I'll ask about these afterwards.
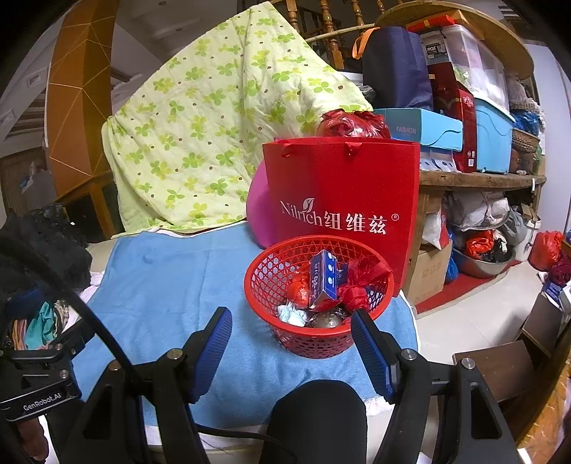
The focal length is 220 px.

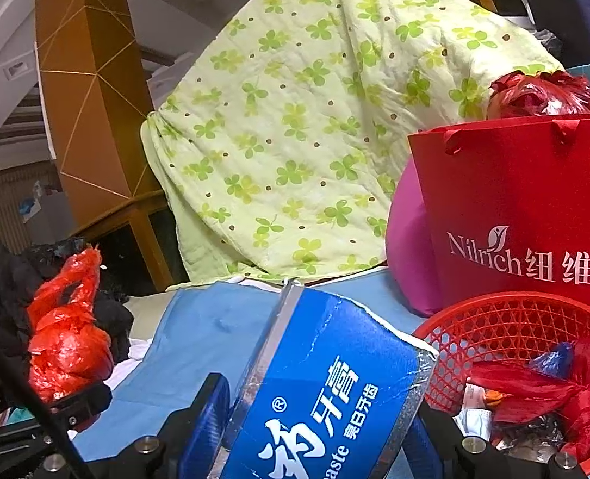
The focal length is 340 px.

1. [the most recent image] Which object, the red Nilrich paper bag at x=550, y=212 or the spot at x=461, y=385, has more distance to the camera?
the spot at x=461, y=385
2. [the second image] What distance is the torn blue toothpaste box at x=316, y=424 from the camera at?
0.091m
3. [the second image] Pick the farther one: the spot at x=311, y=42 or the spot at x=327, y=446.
the spot at x=311, y=42
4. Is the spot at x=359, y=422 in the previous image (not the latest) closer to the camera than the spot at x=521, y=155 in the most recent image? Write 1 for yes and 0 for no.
1
